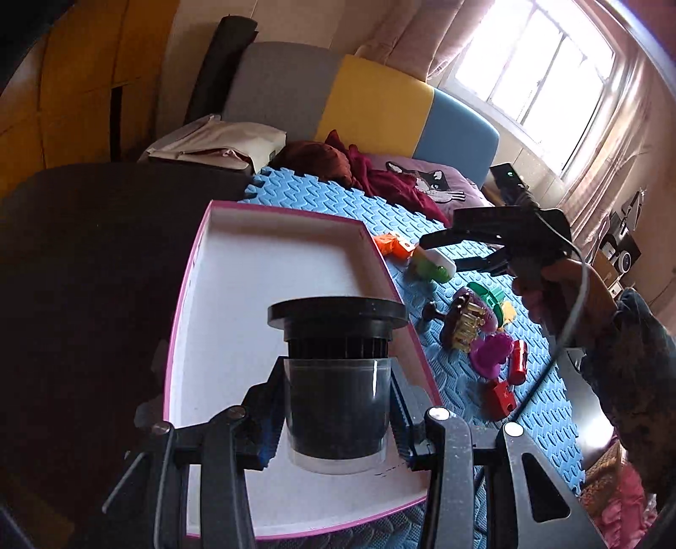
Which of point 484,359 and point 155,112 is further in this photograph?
point 155,112

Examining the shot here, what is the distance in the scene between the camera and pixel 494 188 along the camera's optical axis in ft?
4.08

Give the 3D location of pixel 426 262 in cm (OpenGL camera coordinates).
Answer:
(11.2, 4.1, -30.7)

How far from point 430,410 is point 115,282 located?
0.28m

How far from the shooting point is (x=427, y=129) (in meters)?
0.81

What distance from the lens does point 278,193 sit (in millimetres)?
368

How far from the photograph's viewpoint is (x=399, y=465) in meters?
0.16

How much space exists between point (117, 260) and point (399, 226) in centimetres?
41.6

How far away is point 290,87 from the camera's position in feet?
2.31

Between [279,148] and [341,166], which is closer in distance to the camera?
[341,166]

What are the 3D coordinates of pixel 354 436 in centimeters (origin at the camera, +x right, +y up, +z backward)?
(0.7, -4.9, -8.1)

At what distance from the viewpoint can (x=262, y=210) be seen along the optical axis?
10.89 inches

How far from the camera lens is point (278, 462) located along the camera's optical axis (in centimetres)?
14.2

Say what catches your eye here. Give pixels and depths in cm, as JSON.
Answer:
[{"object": "brown brush", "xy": [456, 325], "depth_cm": 23.2}, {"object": "wide black cap", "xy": [337, 314], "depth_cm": 8.8}, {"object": "pink-edged box", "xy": [271, 270], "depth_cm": 25.3}]

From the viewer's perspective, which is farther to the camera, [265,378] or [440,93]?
[440,93]

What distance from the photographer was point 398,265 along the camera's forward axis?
13.30 inches

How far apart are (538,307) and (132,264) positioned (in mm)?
417

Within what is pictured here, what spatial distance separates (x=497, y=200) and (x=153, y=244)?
4.621 feet
